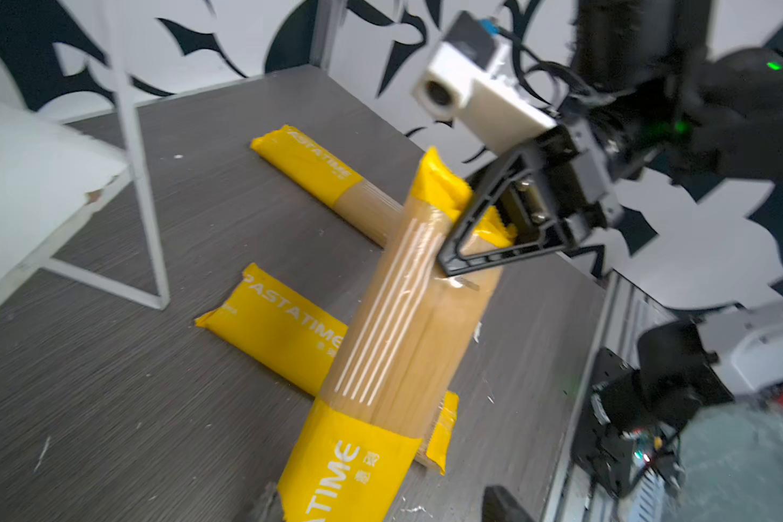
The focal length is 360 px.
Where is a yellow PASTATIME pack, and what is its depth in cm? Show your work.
Location: (307, 163)
Opposite edges: (267, 133), (345, 191)
Size in pixels = √((345 − 267)² + (191 − 133)²) = 97 px
Real size ≈ 14.4 cm
Depth = focal length × real size ÷ size in pixels = 360 × 14.4 ÷ 97 = 53.4 cm
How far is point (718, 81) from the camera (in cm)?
23.0
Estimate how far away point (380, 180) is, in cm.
60.5
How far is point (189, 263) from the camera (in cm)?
40.1
